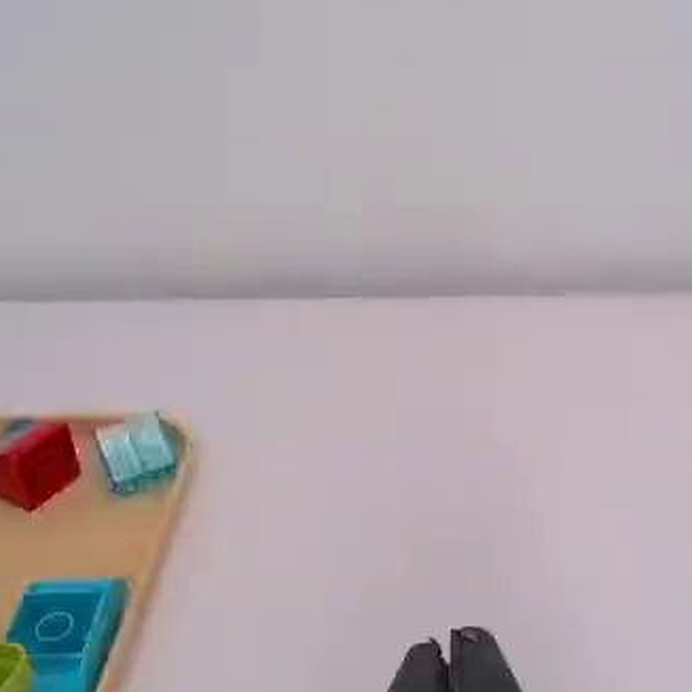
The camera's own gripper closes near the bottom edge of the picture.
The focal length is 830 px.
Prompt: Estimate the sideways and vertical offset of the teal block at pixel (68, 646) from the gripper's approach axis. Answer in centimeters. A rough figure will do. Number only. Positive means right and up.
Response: (-14, -14)

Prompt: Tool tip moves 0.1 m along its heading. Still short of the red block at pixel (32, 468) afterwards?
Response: Yes

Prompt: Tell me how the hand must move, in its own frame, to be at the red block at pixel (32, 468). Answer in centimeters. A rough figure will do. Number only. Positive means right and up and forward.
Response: (-19, -13, 25)

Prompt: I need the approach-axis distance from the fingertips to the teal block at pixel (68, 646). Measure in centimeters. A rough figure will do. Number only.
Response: 15

